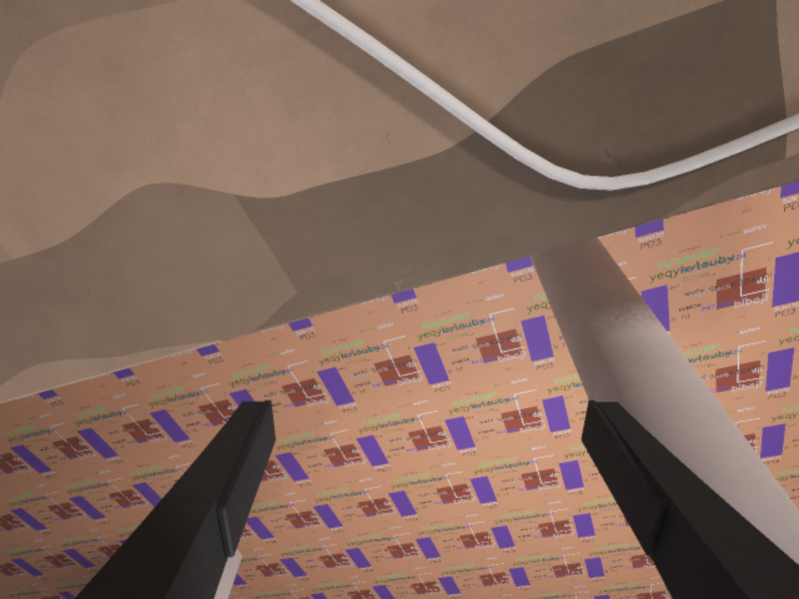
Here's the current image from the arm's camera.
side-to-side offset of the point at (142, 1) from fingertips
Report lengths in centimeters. 7.0 centimeters left.
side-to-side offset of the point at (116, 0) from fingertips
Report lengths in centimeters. 7.6 centimeters left.
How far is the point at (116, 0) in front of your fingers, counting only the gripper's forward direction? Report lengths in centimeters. 5.7 centimeters.
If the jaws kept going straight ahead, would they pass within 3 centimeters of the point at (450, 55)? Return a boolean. False
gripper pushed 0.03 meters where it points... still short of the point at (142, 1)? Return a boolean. True
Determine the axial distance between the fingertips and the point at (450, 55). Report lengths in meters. 0.054 meters.
